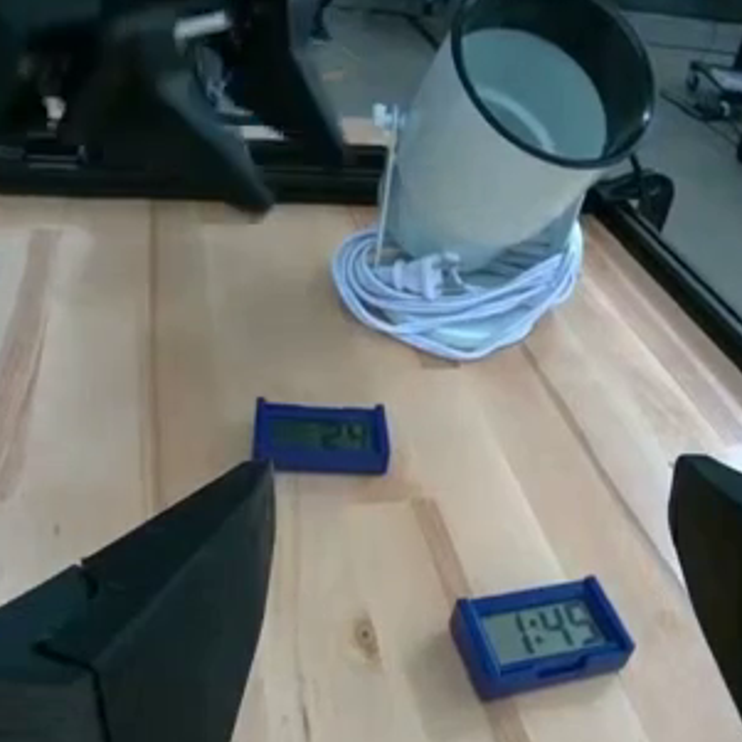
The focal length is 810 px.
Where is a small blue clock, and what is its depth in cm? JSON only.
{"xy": [538, 639], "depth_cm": 30.2}
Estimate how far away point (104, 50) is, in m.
0.265
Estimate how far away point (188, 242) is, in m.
0.518
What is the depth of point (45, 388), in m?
0.384
